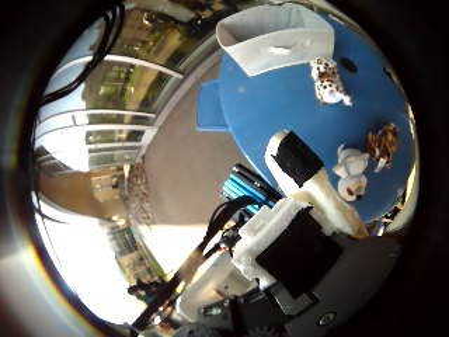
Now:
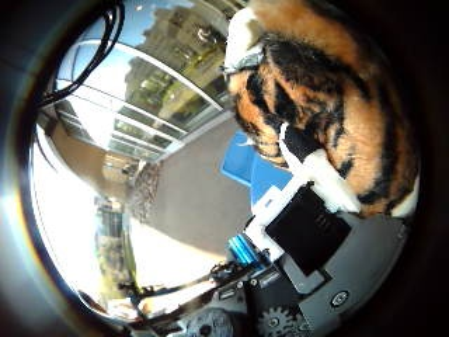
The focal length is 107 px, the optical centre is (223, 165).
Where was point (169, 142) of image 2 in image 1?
[142, 133]
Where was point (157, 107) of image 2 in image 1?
[118, 100]
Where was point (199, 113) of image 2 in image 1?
[162, 90]
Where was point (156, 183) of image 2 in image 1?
[145, 180]
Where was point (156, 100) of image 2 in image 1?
[115, 94]
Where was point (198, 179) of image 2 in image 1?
[181, 155]
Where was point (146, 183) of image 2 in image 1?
[137, 185]
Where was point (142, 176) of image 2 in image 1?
[131, 180]
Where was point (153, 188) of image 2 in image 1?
[144, 186]
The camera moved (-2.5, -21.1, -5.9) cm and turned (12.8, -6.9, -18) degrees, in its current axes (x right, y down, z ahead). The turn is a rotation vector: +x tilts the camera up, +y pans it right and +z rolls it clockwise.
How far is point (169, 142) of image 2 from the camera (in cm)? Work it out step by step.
In image 1: (142, 133)
Lens distortion: too large to triangulate
Estimated depth ≈ 285.7 cm
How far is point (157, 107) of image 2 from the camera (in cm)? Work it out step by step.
In image 1: (118, 100)
Lens distortion: too large to triangulate
Estimated depth ≈ 167.2 cm
